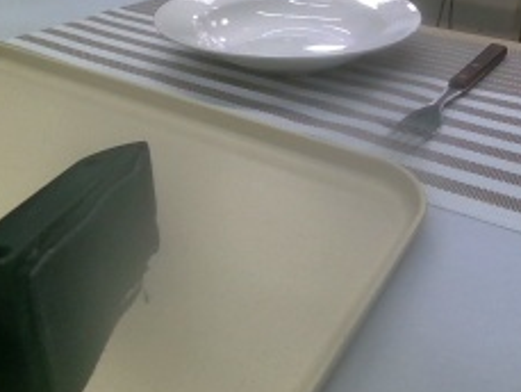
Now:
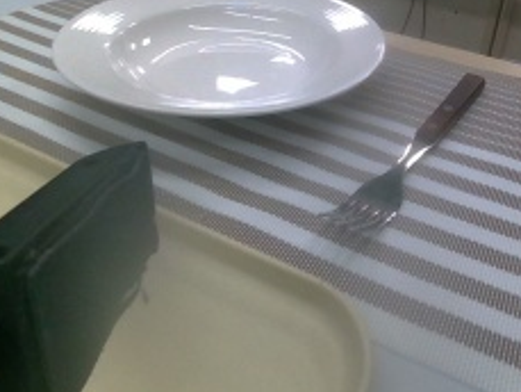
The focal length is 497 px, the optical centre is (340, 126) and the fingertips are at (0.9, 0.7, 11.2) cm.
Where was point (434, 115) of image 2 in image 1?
[465, 69]
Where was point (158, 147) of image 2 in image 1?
[237, 93]
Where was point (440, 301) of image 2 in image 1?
[475, 182]
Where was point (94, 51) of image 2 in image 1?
[185, 22]
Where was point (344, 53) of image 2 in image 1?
[386, 27]
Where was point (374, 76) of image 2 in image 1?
[411, 49]
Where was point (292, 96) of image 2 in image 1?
[348, 50]
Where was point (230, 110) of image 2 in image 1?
[298, 58]
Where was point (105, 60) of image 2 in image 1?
[194, 30]
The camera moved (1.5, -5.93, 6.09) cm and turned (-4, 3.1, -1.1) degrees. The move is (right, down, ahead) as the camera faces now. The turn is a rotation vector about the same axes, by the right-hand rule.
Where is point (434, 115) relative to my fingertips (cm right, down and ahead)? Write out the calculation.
Same point in image 1: (465, 69)
Lens distortion: small
With the camera's turn undone = (465, 69) rotated by (4, -3.1, 1.1) degrees = (439, 37)
Parallax in y = 37 - 115 = -78 px
Pixels from centre = 37 - 126 = -89 px
Depth = (focal length * move down - pixels from centre * move ahead) / parallax = (497 * (-5.93) - (-89) * 6.09) / (-78) = (-2947.21 - (-542.01)) / (-78) = -2405.2 / (-78) = 30.8 cm
Right of the camera = (x - centre x) * depth / focal length = (434 - 340) * 30.8 / 497 = 5.8 cm
Down from the camera = (y - centre y) * depth / focal length = (115 - 126) * 30.8 / 497 = -0.7 cm
Offset = (right, down, depth) - fingertips = (5.8, -0.7, 30.8) - (0.9, 0.7, 11.2) = (4.9, -1.4, 19.6) cm
Between the fingers? no
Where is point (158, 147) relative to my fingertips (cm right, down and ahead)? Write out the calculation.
Same point in image 1: (237, 93)
Lens distortion: small
With the camera's turn undone = (237, 93) rotated by (4, -3.1, 1.1) degrees = (209, 55)
Parallax in y = 55 - 147 = -92 px
Pixels from centre = 55 - 126 = -71 px
Depth = (focal length * move down - pixels from centre * move ahead) / parallax = (497 * (-5.93) - (-71) * 6.09) / (-92) = (-2947.21 - (-432.39)) / (-92) = -2514.82 / (-92) = 27.3 cm
Right of the camera = (x - centre x) * depth / focal length = (158 - 340) * 27.3 / 497 = -10.0 cm
Down from the camera = (y - centre y) * depth / focal length = (147 - 126) * 27.3 / 497 = 1.2 cm
Offset = (right, down, depth) - fingertips = (-10.0, 1.2, 27.3) - (0.9, 0.7, 11.2) = (-10.9, 0.5, 16.1) cm
Between the fingers? no
